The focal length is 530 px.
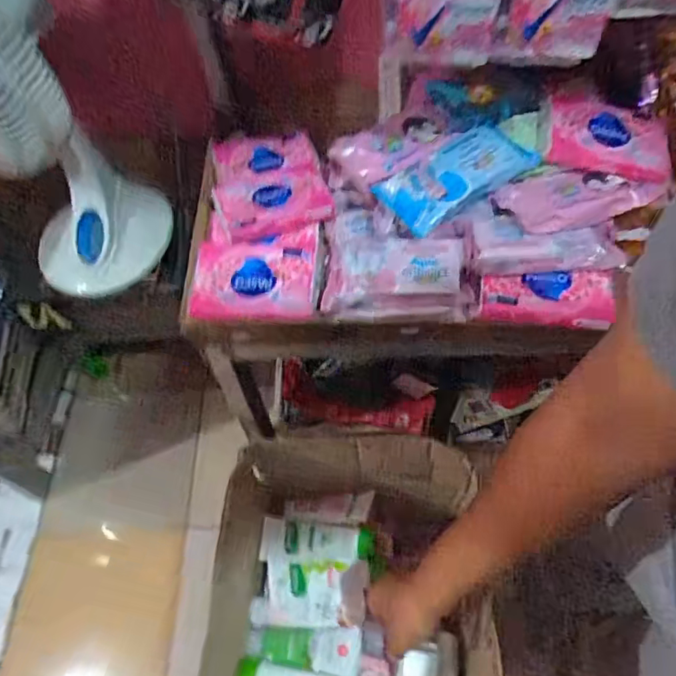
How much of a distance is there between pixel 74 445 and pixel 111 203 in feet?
2.682

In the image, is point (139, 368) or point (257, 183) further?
point (139, 368)

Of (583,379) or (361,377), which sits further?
(361,377)

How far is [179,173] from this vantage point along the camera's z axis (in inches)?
41.65

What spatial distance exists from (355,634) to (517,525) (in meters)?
0.360

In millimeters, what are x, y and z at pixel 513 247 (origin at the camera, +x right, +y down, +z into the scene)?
(211, -109, 642)

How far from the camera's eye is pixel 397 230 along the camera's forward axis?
0.700m

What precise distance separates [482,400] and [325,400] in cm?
31.6

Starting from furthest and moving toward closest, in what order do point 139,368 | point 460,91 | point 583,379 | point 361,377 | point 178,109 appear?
point 139,368 → point 361,377 → point 178,109 → point 460,91 → point 583,379

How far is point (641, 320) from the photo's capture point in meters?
0.319

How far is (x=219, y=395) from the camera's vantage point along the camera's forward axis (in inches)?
65.43

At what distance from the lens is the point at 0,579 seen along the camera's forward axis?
127.0 centimetres

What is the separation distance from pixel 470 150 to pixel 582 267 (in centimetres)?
21.0

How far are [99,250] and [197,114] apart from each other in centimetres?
33.5

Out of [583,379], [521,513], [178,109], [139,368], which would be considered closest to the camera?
[583,379]

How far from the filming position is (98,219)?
1.028 metres

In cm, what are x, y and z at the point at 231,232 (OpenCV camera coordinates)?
(-15.1, -14.9, 75.1)

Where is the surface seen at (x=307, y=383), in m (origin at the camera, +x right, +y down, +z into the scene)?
(-0.061, 0.091, 1.067)

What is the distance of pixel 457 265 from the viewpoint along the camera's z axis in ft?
2.129

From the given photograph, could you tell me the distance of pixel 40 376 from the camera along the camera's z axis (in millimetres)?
1451

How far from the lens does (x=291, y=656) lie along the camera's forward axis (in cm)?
67.9

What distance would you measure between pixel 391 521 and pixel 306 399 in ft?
1.295

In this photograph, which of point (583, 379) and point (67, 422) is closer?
point (583, 379)
